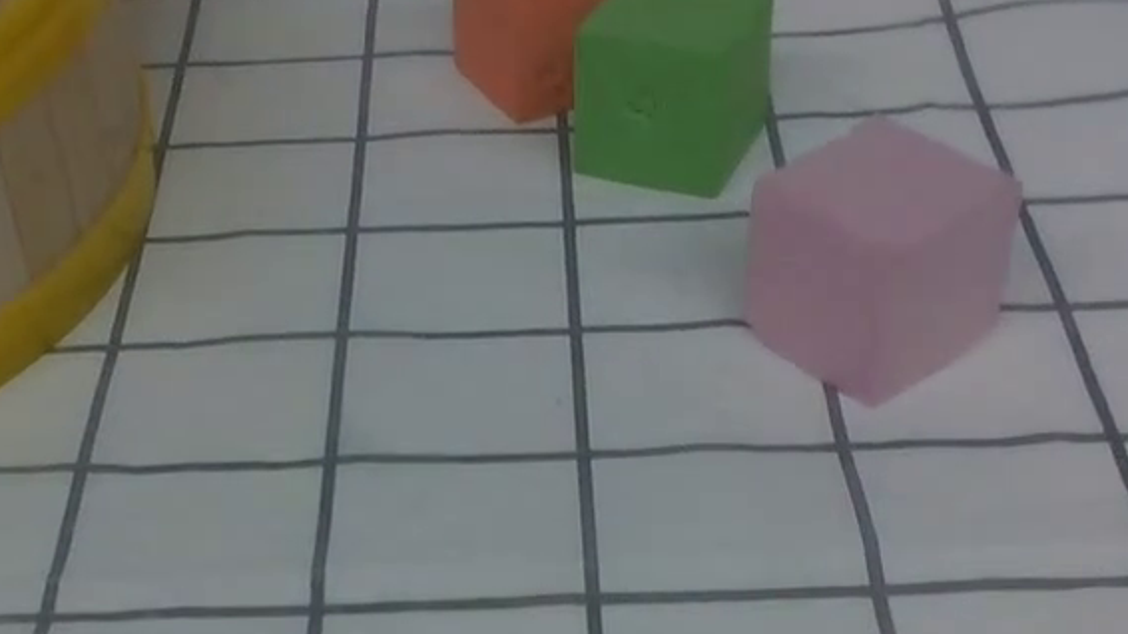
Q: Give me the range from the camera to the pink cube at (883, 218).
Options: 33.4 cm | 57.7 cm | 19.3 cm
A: 33.4 cm
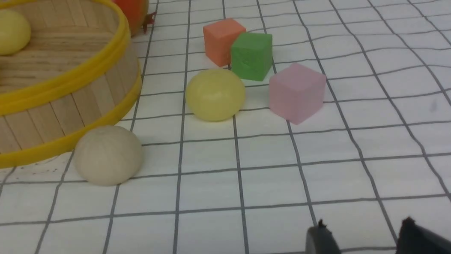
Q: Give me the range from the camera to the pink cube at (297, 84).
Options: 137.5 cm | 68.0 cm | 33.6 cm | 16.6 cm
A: 33.6 cm
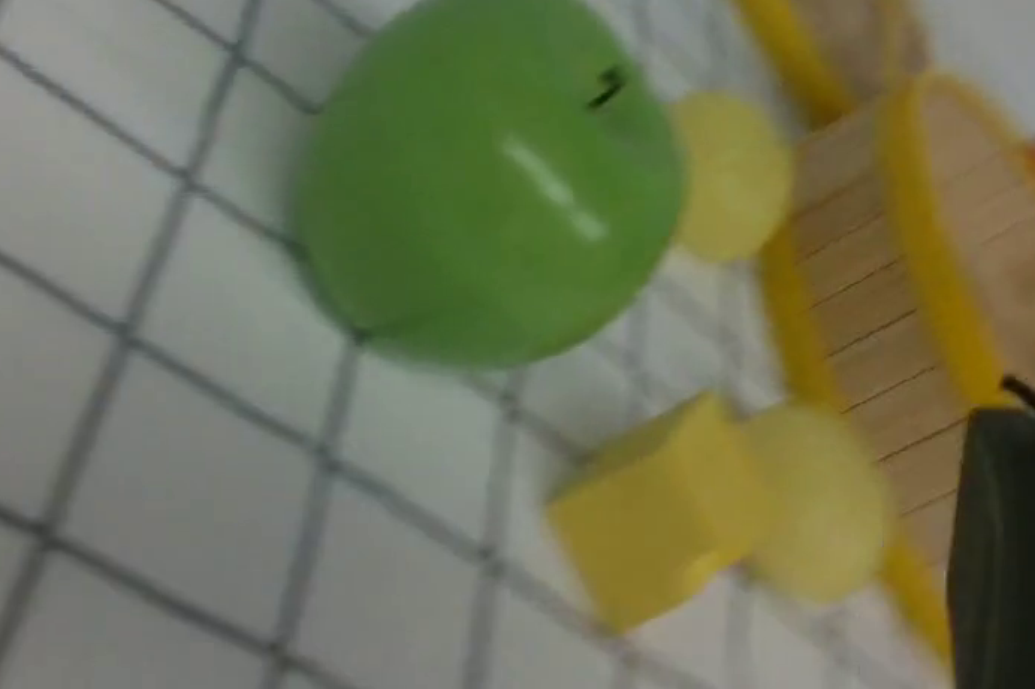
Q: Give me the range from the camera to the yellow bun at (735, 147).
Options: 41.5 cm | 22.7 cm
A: 41.5 cm
